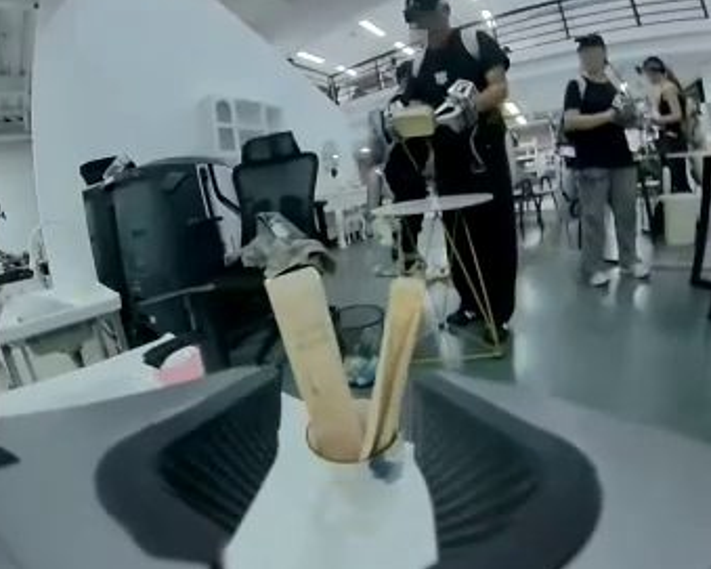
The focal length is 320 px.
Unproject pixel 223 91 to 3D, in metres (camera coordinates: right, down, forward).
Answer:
(-1.425, -2.000, 2.770)

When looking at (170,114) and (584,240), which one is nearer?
(584,240)

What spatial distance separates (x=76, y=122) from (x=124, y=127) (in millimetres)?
411

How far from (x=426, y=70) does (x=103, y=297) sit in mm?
1730

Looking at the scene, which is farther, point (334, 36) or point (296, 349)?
point (334, 36)

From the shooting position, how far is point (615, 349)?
1151 mm

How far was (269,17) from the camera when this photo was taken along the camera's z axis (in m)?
5.66

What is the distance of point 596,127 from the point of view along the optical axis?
56.50 inches

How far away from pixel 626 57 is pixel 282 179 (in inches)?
225.16

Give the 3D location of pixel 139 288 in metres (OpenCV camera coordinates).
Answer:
(-1.140, 0.064, 1.497)

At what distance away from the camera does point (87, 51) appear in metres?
1.57

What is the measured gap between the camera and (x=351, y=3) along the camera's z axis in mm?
5296

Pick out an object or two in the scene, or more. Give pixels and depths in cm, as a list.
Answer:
- cup (349, 490): 23.9 cm

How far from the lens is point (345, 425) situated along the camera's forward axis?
27.3cm

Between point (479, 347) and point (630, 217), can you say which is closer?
point (479, 347)

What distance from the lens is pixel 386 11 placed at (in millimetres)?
5481

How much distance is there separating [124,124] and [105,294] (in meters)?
1.86

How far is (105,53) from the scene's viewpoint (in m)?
1.71
